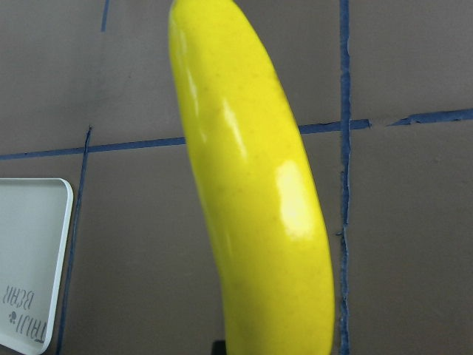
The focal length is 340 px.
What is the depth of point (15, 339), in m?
0.537
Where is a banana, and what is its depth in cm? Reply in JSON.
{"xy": [253, 177], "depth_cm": 10.8}
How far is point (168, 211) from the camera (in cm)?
44.6
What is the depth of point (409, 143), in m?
0.325
